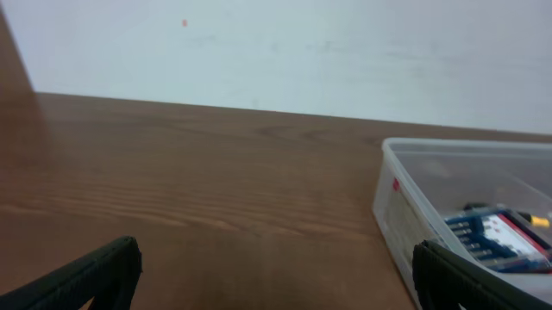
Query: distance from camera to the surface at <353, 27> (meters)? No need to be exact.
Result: 0.51 m.
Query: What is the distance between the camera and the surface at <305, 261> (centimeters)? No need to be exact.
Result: 29 cm.
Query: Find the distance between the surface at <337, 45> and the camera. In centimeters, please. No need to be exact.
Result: 52 cm.
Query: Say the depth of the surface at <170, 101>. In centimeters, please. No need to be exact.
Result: 60 cm.
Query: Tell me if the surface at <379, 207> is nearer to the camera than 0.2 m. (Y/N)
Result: N.
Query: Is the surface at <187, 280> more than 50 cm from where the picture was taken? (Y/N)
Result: N.
